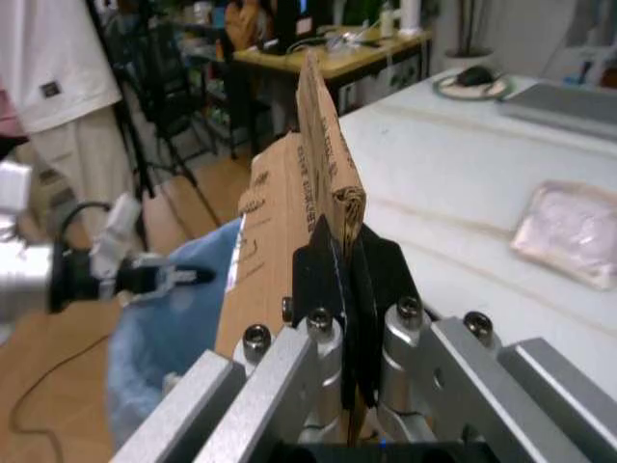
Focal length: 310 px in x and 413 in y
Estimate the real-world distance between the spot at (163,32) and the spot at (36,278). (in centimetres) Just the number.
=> 369.8
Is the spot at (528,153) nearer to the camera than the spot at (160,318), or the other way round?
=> spot at (160,318)
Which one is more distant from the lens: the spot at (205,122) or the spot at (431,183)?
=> spot at (205,122)
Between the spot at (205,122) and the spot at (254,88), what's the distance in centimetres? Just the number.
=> 101.4
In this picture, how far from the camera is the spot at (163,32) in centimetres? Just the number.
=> 335.7
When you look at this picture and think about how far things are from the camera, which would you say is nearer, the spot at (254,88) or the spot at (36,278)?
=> spot at (36,278)
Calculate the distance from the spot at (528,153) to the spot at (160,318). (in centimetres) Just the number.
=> 67.8
